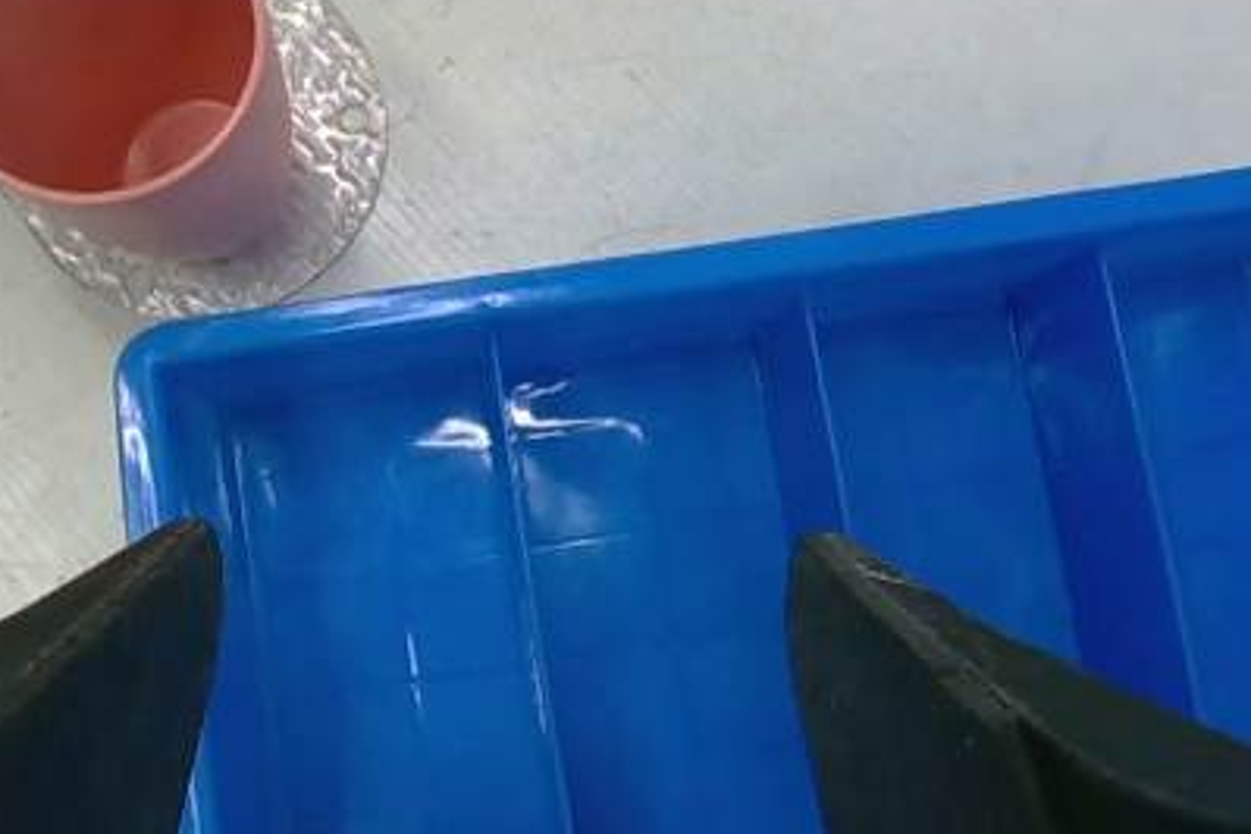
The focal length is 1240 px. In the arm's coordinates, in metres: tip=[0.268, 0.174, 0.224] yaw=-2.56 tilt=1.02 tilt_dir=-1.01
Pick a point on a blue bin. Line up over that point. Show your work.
Blue bin: at (1196, 431)
Spot straight below the gripper: (486, 577)
Error right in the picture: about 0.221 m
Error up in the picture: about 0.046 m
Picture right, in the arm's axes = (cos(yaw), sin(yaw)) = (cos(-2.56), sin(-2.56)) = (-0.836, -0.549)
Picture up, in the arm's axes = (-sin(yaw), cos(yaw)) = (0.549, -0.836)
Move = error right * picture right + error up * picture up = 0.221 * (-0.836, -0.549) + 0.046 * (0.549, -0.836) = (-0.160, -0.160) m
New position = tip + move = (0.268, 0.174) + (-0.160, -0.160) = (0.108, 0.014) m
Length of the move = sqrt((-0.160)^2 + (-0.160)^2) = 0.226 m
Lined up before moving (within 0.02 m)? 0.226 >= 0.02, so no
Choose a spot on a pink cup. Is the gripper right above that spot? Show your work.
Pink cup: at (101, 64)
Spot straight below the gripper: (486, 577)
Error right in the picture: about -0.109 m
Error up in the picture: about 0.141 m
Picture right, in the arm's axes = (cos(yaw), sin(yaw)) = (cos(-2.56), sin(-2.56)) = (-0.836, -0.549)
Picture up, in the arm's axes = (-sin(yaw), cos(yaw)) = (0.549, -0.836)
Move = error right * picture right + error up * picture up = -0.109 * (-0.836, -0.549) + 0.141 * (0.549, -0.836) = (0.169, -0.058) m
New position = tip + move = (0.268, 0.174) + (0.169, -0.058) = (0.437, 0.116) m
Length of the move = sqrt(0.169^2 + (-0.058)^2) = 0.179 m
Lined up (within 0.02 m)? 0.179 >= 0.02, so no
